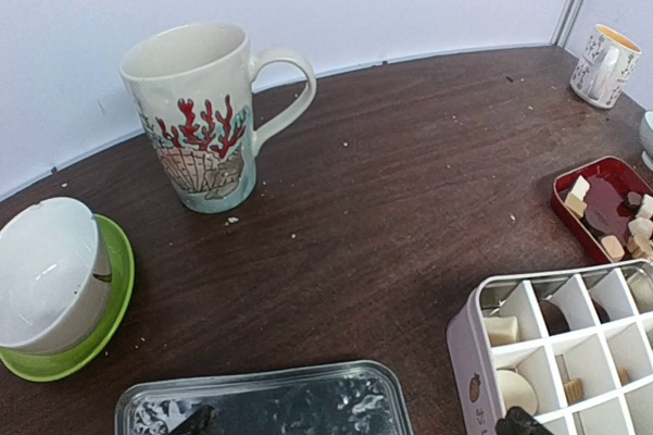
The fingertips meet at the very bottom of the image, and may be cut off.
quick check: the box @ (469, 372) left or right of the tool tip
right
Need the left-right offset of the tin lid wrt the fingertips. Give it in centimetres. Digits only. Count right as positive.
-4.8
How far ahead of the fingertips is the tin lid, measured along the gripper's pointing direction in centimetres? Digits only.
7.5
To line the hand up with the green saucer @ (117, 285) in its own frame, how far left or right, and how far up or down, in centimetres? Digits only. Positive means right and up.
(-18.0, -3.8)
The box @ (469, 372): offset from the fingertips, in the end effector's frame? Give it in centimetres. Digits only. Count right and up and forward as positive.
(6.8, -7.4, 9.6)
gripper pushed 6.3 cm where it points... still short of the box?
yes
